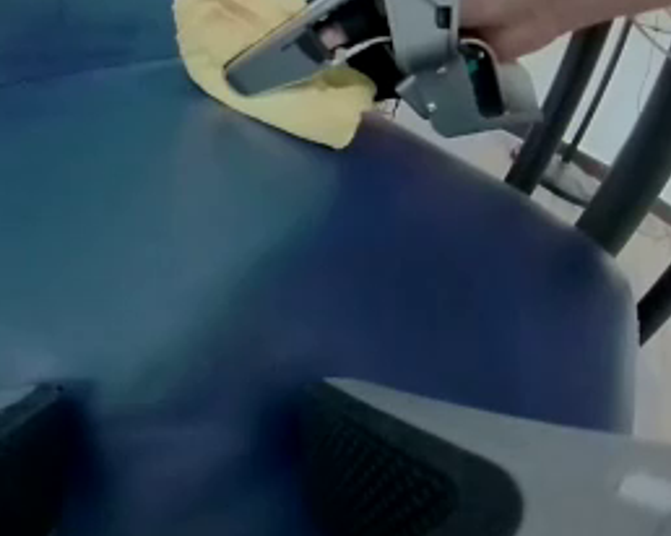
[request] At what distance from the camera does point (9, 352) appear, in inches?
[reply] Approximately 3.8 in.
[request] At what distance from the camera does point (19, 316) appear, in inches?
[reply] Approximately 4.1 in.
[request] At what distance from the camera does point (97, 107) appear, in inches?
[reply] Approximately 7.6 in.
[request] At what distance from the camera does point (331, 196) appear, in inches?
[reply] Approximately 8.1 in.
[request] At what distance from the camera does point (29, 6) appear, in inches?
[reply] Approximately 6.4 in.
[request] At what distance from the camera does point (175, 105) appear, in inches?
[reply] Approximately 8.7 in.
